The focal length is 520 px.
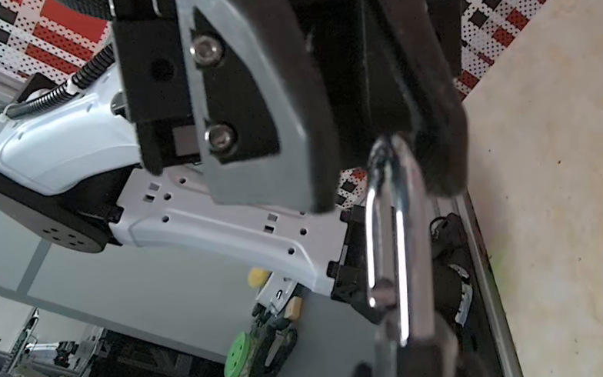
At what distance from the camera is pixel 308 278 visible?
0.473 metres

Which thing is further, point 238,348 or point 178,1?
point 238,348

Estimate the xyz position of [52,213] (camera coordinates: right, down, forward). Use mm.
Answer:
(-184, 13, 452)

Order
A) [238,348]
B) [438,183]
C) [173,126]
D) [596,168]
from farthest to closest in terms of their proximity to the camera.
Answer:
1. [238,348]
2. [596,168]
3. [173,126]
4. [438,183]

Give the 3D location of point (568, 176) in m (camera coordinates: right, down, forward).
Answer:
(0.252, -0.009, 0.454)

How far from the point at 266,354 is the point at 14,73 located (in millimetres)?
523

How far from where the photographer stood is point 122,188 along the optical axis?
1.600 feet

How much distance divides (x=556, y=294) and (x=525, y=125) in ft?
0.622

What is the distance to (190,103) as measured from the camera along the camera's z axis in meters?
0.153

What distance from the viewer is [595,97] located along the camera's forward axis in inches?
17.73

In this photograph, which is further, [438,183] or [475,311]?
[475,311]

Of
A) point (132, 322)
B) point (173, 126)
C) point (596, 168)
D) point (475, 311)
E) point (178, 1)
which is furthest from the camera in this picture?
point (132, 322)

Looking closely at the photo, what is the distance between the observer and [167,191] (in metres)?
0.485

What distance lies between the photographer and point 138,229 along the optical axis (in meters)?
0.477

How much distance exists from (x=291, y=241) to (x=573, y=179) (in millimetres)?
261

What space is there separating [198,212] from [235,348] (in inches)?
20.58

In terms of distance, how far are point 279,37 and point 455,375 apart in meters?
0.061

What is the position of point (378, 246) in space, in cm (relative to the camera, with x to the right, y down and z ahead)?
(1.3, 0.9, 8.7)

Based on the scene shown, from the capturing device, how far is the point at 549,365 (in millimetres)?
410

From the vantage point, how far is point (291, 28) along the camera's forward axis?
3.89 inches

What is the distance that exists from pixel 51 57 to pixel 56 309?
503mm

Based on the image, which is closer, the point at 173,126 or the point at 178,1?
the point at 178,1

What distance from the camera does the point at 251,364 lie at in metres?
0.899
